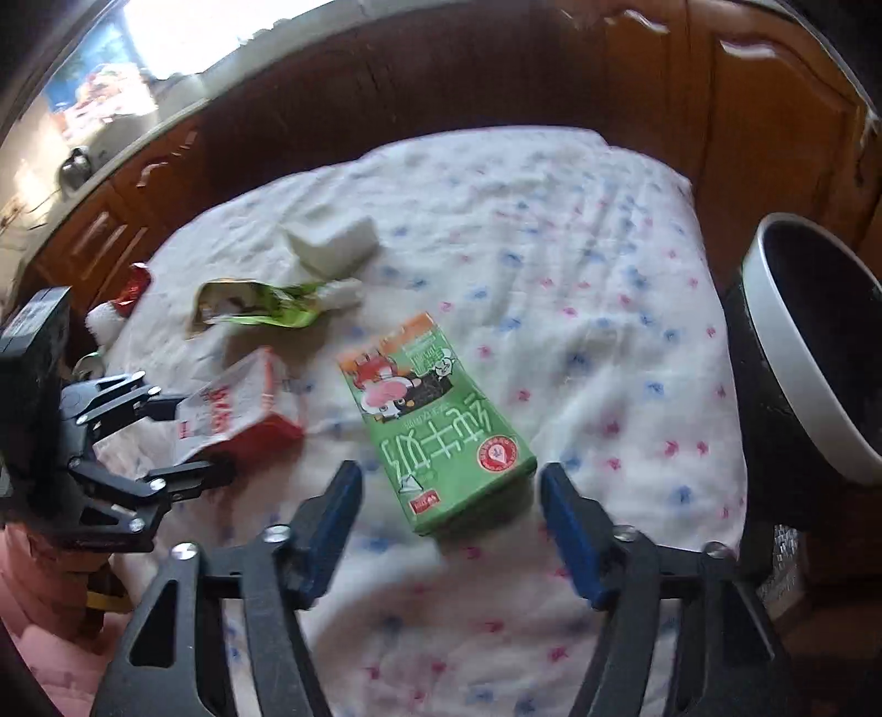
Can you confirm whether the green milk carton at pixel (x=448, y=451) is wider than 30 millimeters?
Yes
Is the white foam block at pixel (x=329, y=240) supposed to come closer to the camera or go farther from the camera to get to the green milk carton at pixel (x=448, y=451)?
Closer
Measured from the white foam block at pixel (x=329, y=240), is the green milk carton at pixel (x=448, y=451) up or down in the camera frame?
Down
